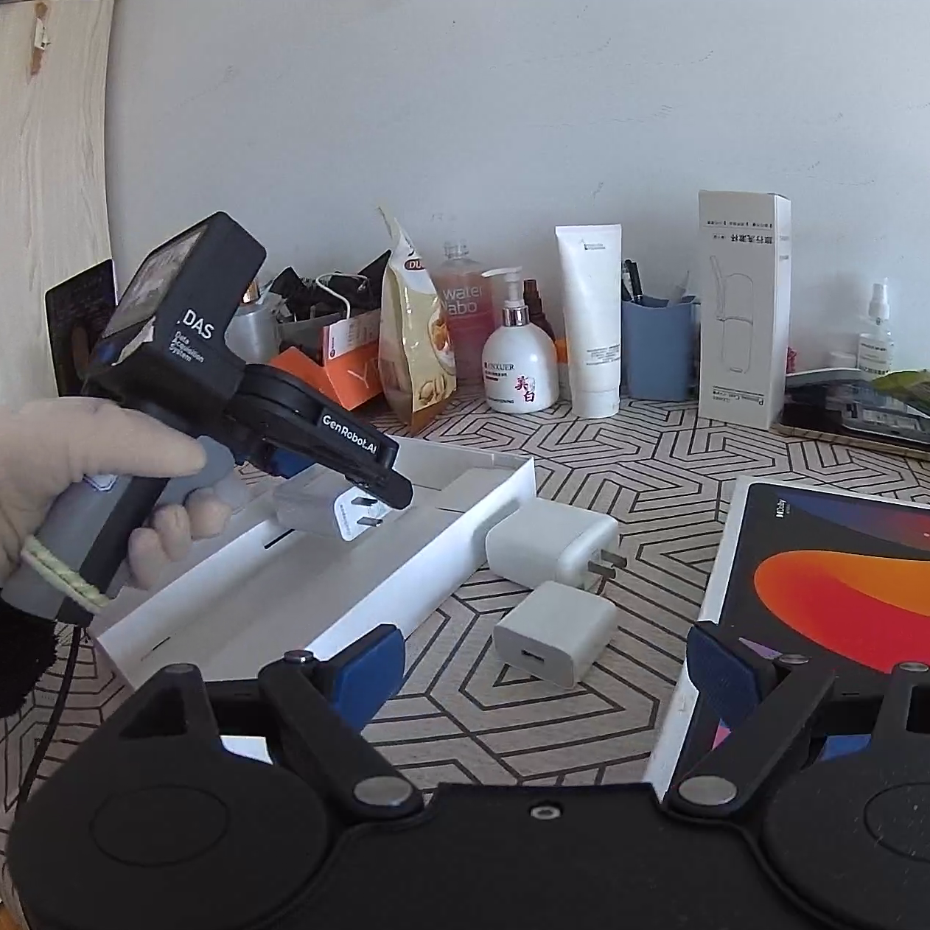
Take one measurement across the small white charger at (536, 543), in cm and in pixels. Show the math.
Actual size ~ 7.3 cm
Endpoints: (486, 543), (617, 543)
Size in pixels = 617 - 486 = 131 px
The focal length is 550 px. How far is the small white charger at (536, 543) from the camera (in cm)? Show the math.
Distance = focal length * actual size / size in pixels = 550 * 7.3 / 131 = 30.6 cm
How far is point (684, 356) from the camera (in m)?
0.539
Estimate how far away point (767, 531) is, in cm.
25.9
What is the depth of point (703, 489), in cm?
39.3
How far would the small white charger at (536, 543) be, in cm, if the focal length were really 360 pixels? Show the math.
Distance = focal length * actual size / size in pixels = 360 * 7.3 / 131 = 20.1 cm
